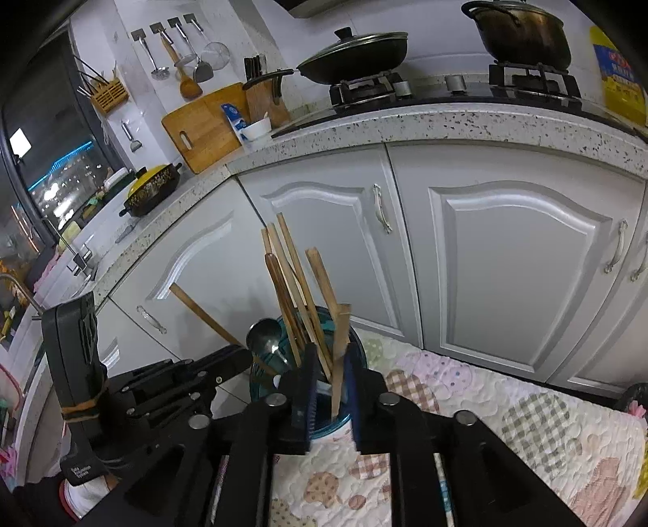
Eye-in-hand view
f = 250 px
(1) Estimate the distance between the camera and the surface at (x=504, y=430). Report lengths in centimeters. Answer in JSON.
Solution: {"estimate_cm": 19.7}
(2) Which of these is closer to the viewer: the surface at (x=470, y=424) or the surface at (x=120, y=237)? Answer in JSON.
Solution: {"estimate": "surface at (x=470, y=424)"}
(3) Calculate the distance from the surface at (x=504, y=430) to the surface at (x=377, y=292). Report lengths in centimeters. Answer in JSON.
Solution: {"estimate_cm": 51.6}
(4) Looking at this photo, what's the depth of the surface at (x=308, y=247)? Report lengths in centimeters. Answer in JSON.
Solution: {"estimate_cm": 71.4}
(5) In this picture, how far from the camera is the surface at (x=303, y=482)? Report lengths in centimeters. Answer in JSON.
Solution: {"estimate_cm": 24.3}
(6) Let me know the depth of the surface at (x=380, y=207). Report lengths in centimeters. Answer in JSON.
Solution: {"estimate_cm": 43.9}
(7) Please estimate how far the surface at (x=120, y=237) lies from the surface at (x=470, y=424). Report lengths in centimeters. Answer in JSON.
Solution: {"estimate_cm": 103.3}
